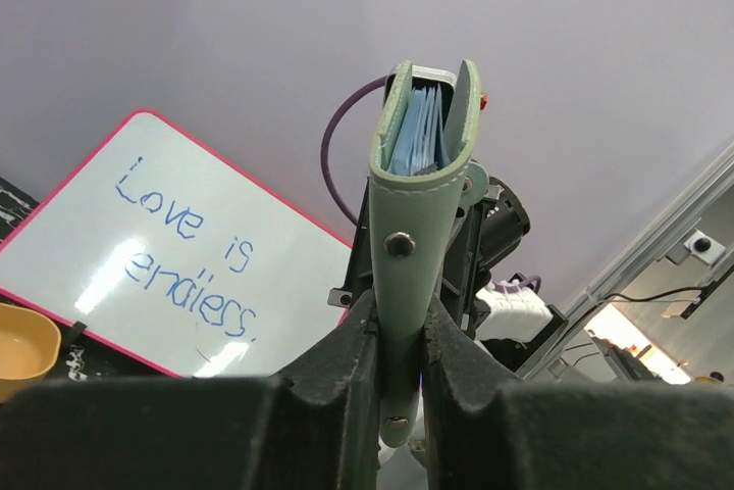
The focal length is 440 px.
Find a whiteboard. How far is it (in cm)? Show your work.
Location: (162, 254)
Edges: (122, 350), (241, 172)
Size in the image = sqrt((241 - 122)^2 + (350 - 172)^2) = 214 px
Physical size: about 29.2 cm
Distance = focal length * physical size / size in the image = 440 * 29.2 / 214 = 60.0 cm
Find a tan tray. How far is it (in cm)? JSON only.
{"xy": [20, 334], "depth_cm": 49.1}
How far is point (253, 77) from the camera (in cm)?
69.2
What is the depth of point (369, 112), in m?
0.712
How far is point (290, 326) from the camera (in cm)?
66.3
